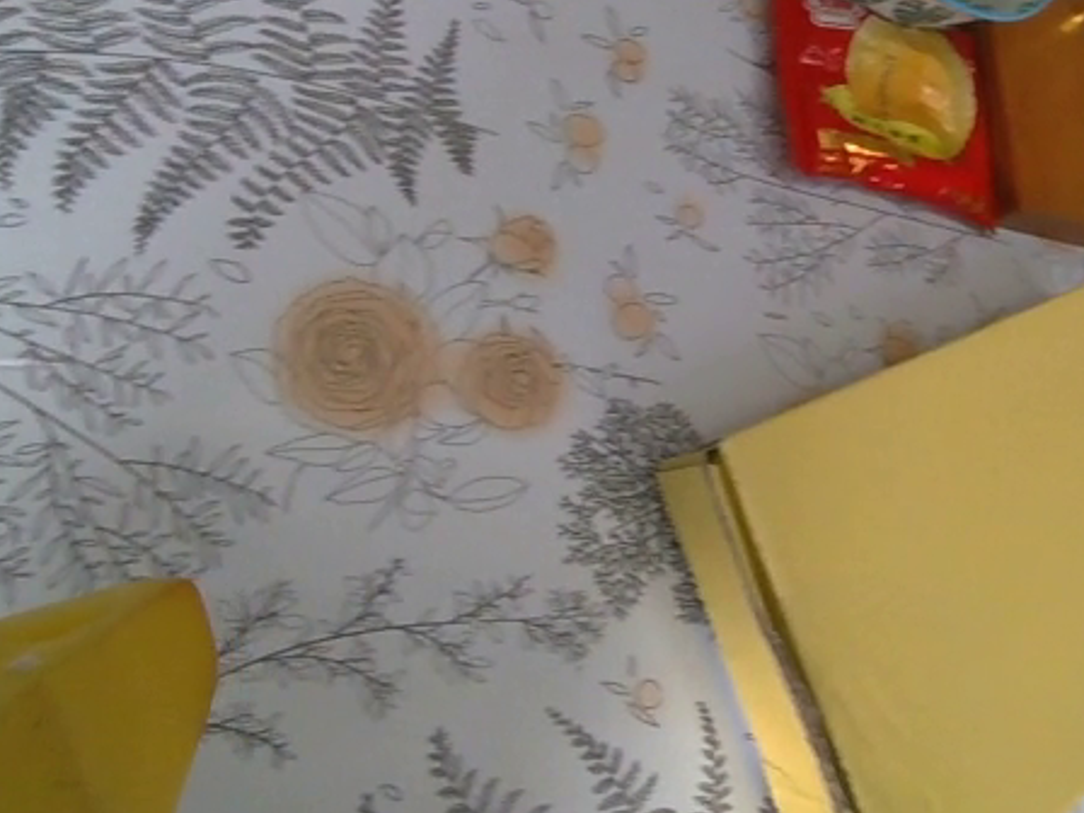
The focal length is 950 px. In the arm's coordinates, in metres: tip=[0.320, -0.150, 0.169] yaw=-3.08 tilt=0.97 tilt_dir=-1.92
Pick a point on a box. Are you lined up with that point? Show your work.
Box: pixel (932, 552)
Going straight down, the gripper lands at: (349, 652)
Error right in the picture ~ 0.149 m
Error up in the picture ~ 0.025 m
Picture right, in the arm's axes = (cos(yaw), sin(yaw)) = (cos(-3.08), sin(-3.08)) = (-0.998, -0.062)
Picture up, in the arm's axes = (-sin(yaw), cos(yaw)) = (0.062, -0.998)
Move = error right * picture right + error up * picture up = 0.149 * (-0.998, -0.062) + 0.025 * (0.062, -0.998) = (-0.147, -0.034) m
Target = tip + move = (0.320, -0.150) + (-0.147, -0.034) = (0.173, -0.184) m
Distance to move = sqrt((-0.147)**2 + (-0.034)**2) = 0.151 m
Lined up (within 0.02 m)? 0.151 >= 0.02, so no
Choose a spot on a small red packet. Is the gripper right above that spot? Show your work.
Small red packet: pixel (819, 18)
Going straight down, the gripper lands at: (349, 652)
Error right in the picture ~ 0.134 m
Error up in the picture ~ 0.211 m
Picture right, in the arm's axes = (cos(yaw), sin(yaw)) = (cos(-3.08), sin(-3.08)) = (-0.998, -0.062)
Picture up, in the arm's axes = (-sin(yaw), cos(yaw)) = (0.062, -0.998)
Move = error right * picture right + error up * picture up = 0.134 * (-0.998, -0.062) + 0.211 * (0.062, -0.998) = (-0.121, -0.219) m
Target = tip + move = (0.320, -0.150) + (-0.121, -0.219) = (0.199, -0.369) m
Distance to move = sqrt((-0.121)**2 + (-0.219)**2) = 0.250 m
Lined up (within 0.02 m)? 0.250 >= 0.02, so no
